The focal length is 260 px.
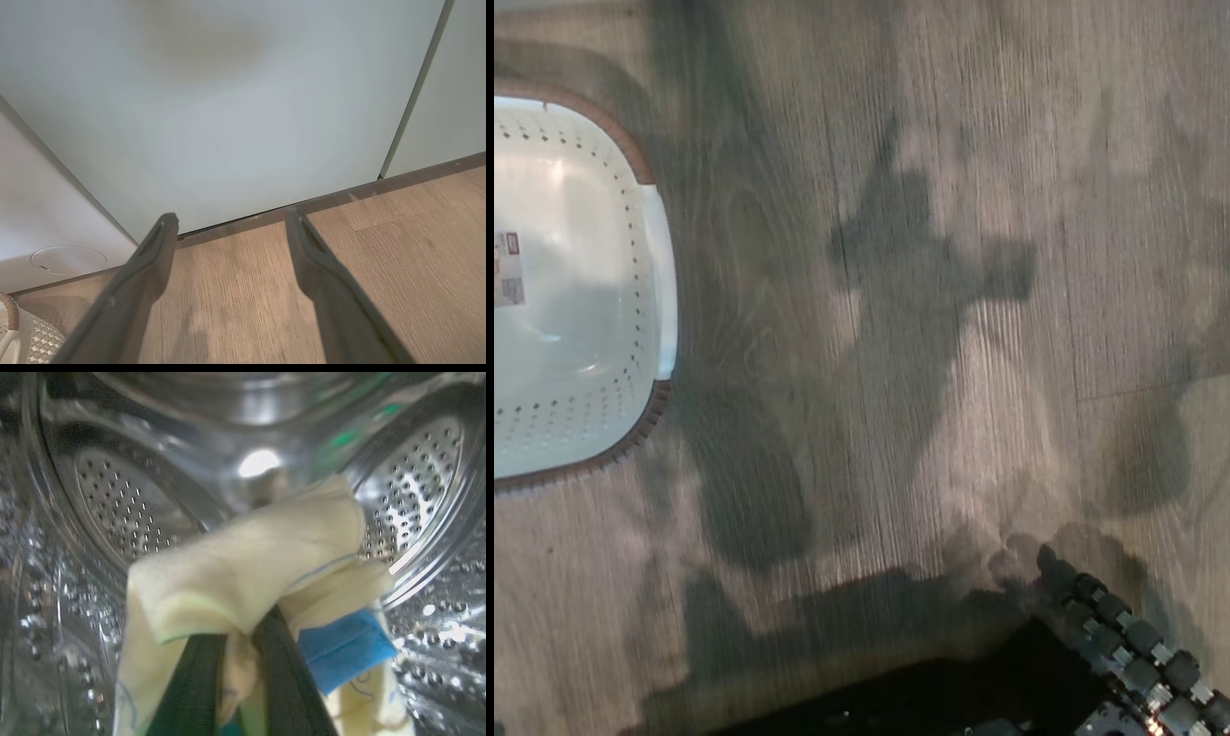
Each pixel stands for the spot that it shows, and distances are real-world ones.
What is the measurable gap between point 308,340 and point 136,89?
41.1cm

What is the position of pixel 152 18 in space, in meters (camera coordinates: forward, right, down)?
(0.198, -0.069, -0.125)

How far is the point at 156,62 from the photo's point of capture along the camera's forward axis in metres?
0.222

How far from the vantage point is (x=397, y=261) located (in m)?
0.451

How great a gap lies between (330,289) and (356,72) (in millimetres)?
272

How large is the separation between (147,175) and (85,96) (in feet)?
0.379

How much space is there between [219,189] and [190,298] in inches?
8.45

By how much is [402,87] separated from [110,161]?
34.9cm

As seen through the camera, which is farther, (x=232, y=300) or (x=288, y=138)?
(x=232, y=300)

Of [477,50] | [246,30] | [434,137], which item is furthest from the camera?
[434,137]

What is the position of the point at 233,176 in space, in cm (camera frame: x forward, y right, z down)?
(35.7, -1.4, -0.7)

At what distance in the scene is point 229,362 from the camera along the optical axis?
38.3 cm

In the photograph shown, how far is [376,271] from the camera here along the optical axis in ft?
1.461

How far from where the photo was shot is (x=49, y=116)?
9.12 inches

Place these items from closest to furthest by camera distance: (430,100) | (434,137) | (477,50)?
(477,50) → (430,100) → (434,137)

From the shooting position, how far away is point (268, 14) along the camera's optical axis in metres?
0.217

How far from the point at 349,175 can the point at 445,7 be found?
23.6cm

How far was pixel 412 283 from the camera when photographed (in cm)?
42.6

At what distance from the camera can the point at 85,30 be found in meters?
0.190

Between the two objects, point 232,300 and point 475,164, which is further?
point 475,164

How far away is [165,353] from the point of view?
398mm

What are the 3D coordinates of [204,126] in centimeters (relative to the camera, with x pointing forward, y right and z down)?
(28.3, -4.2, -6.0)
